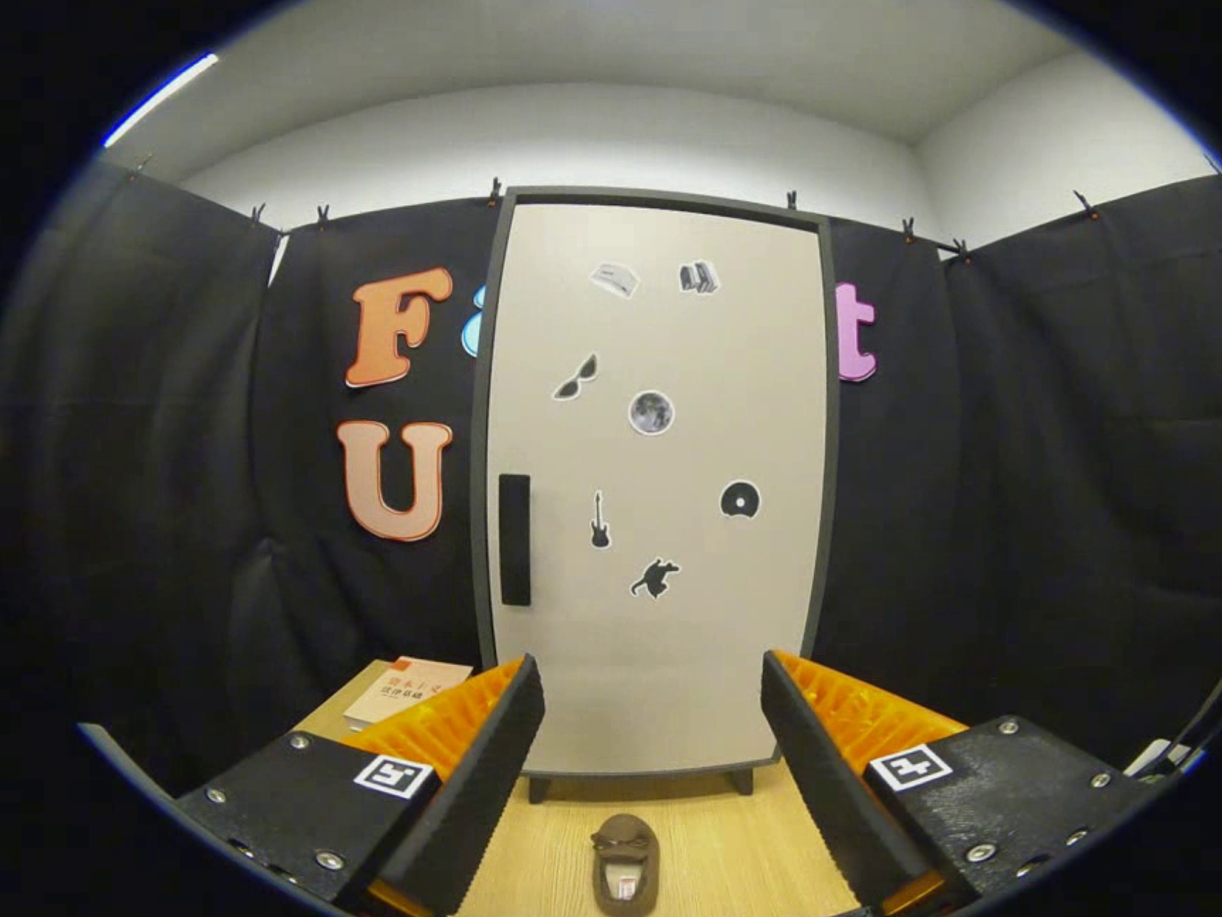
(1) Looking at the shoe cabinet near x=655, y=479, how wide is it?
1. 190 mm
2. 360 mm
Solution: 2.
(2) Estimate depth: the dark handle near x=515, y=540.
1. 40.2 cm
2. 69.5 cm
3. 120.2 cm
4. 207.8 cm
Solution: 1.
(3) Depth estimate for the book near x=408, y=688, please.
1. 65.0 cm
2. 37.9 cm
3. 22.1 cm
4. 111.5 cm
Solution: 1.
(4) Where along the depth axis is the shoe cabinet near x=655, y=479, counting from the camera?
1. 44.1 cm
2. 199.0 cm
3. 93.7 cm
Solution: 1.
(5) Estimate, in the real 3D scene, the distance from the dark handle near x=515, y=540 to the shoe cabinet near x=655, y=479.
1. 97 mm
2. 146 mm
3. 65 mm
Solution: 2.
